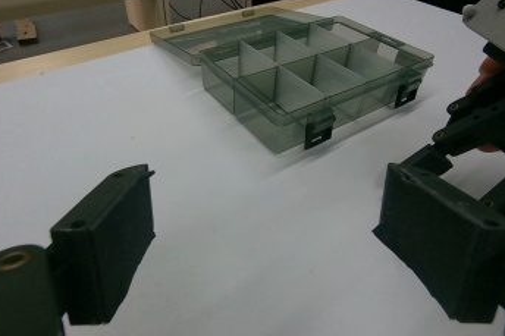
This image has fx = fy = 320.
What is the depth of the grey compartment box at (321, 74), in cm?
30.9
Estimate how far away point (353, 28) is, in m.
0.372
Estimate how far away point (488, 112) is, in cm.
18.4
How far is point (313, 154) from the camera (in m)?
0.265
